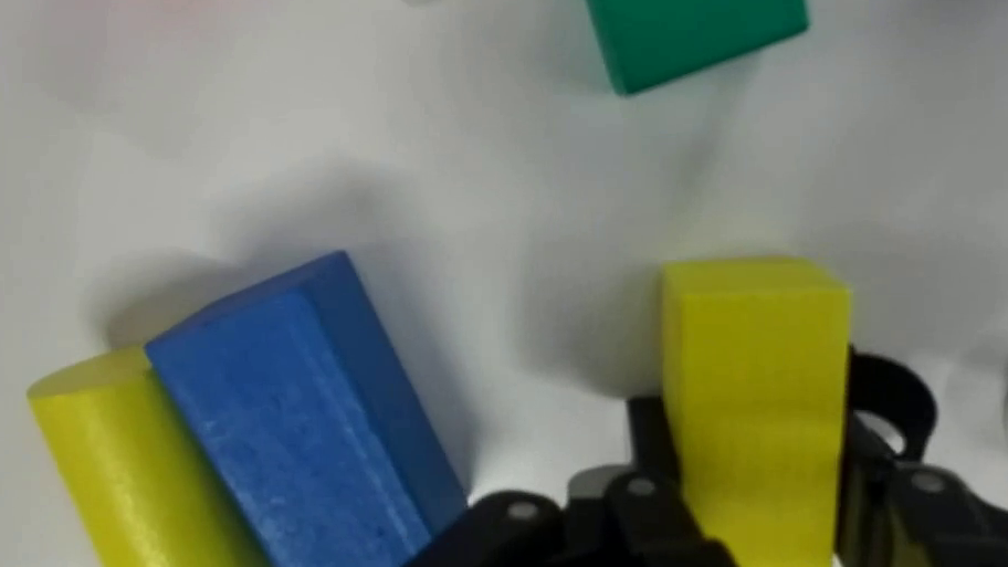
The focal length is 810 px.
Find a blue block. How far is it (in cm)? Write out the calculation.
Pixel: (281, 374)
Opposite edges: (229, 489), (408, 381)
Span in pixels = √((408 − 229)² + (489 − 381)²) = 209 px
Actual span ≈ 3.7 cm
Depth = focal length × actual span ÷ span in pixels = 810 × 3.7 ÷ 209 = 14.3 cm
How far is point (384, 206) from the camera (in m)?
0.16
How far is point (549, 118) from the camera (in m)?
0.15
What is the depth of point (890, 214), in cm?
16.0
